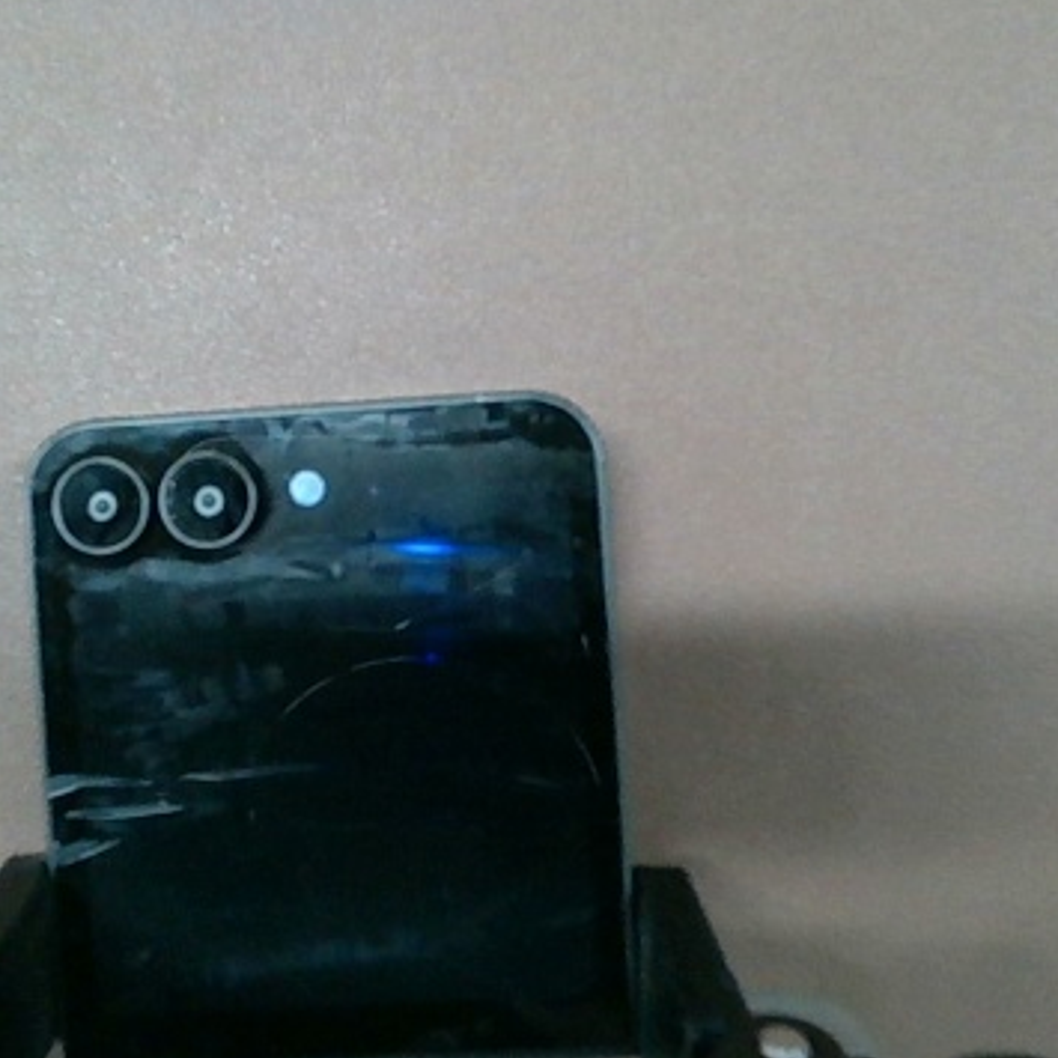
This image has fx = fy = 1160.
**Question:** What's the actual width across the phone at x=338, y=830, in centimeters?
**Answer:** 7.1

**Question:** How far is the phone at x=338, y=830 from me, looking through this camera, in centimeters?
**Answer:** 14.3

